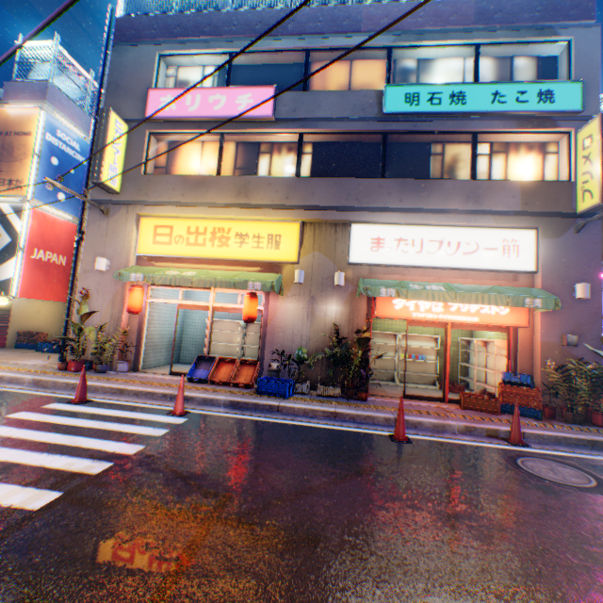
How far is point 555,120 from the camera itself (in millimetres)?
9070

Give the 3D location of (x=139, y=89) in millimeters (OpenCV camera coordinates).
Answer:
(-5807, -7636, 10836)

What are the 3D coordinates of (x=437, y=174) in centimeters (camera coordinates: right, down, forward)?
(449, -418, 994)

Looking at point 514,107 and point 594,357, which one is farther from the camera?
point 514,107

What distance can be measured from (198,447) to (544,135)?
1253 centimetres

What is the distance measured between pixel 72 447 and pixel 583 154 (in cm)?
1383

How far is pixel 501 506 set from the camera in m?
3.92

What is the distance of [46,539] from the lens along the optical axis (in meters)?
2.76

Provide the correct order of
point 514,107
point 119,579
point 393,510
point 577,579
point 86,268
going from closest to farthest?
1. point 119,579
2. point 577,579
3. point 393,510
4. point 514,107
5. point 86,268

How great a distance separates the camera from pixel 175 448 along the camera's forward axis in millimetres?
4887

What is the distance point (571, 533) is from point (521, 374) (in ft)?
17.3

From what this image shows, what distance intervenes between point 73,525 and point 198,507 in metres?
1.18

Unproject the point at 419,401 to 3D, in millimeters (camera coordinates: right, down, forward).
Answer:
(3478, 2951, 8867)

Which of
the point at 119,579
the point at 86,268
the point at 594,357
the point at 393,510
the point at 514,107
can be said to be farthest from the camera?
the point at 86,268

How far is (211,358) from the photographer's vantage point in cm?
976

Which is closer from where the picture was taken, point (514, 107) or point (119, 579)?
point (119, 579)

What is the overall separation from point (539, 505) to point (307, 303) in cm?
692

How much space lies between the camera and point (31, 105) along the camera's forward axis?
47.6 ft

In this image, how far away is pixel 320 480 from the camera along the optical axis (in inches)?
167

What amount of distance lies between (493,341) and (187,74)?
1464 cm

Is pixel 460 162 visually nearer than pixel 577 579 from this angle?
No

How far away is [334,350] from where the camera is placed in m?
9.41

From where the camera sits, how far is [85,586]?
2.32m
